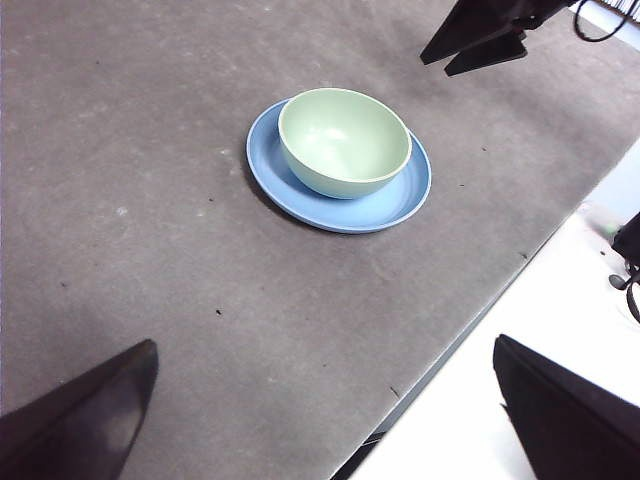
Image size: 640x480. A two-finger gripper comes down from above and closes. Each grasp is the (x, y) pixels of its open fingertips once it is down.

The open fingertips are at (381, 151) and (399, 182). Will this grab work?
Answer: No

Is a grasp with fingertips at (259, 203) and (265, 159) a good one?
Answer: No

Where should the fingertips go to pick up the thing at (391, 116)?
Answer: [[335, 218], [338, 174]]

